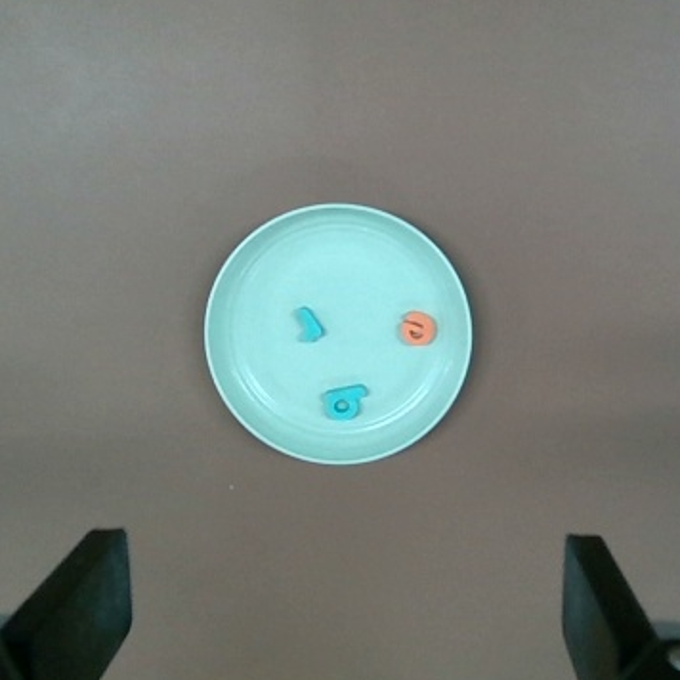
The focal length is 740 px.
(1) tool tip to the blue plate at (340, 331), distance please
Roughly is fine.
Solution: 41 centimetres
